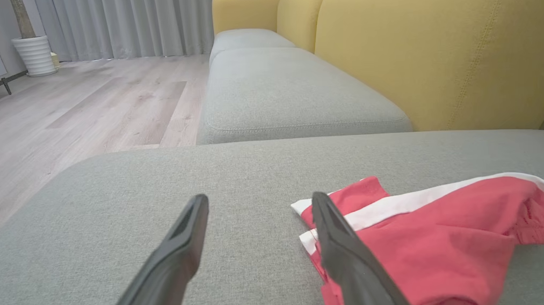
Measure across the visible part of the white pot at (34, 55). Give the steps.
True size ≈ 30.0 cm
Edges: (23, 61), (50, 48)
Apparent size = sqrt((50 - 23)^2 + (61 - 48)^2) = 30 px
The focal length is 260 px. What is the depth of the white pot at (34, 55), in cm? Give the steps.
Distance from the camera = focal length * true size / apparent size = 260 * 30.0 / 30 = 260.0 cm
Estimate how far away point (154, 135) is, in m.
1.40
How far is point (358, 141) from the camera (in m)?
0.46
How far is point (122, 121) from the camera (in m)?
1.57
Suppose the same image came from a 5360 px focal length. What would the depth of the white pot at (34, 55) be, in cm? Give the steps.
Distance from the camera = focal length * true size / apparent size = 5360 * 30.0 / 30 = 5360.0 cm
